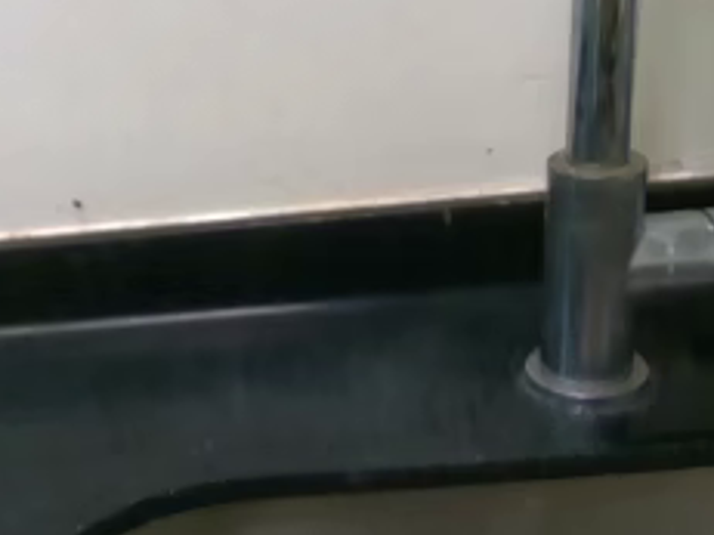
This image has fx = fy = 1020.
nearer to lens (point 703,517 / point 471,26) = point 703,517
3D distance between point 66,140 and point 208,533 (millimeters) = 205
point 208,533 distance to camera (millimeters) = 388
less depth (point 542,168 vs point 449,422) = point 449,422
